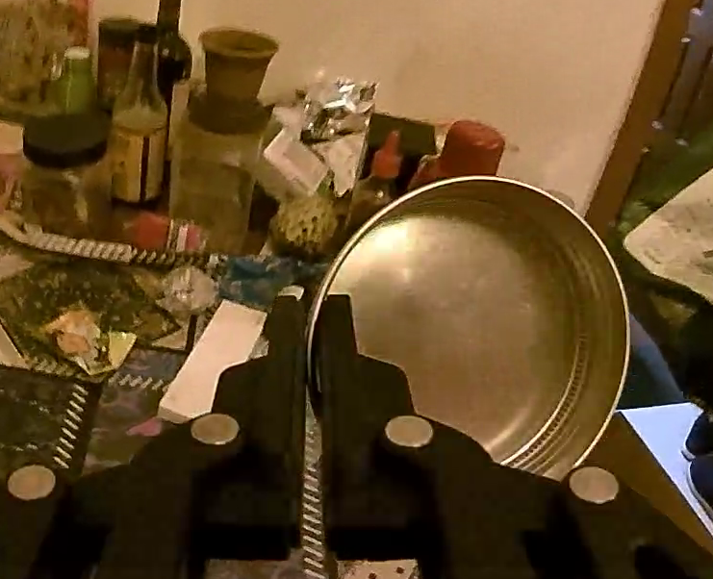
Where along the depth axis is pixel (193, 283), counting from the camera?

Maybe 22.5 in.

Where along the depth axis is pixel (589, 369), counting from the camera?

Maybe 6.3 in.

Where along the depth axis is pixel (63, 387), counting from the camera?

Maybe 18.1 in.

Where along the depth axis is pixel (671, 106), counting from the camera?

Maybe 64.4 in.

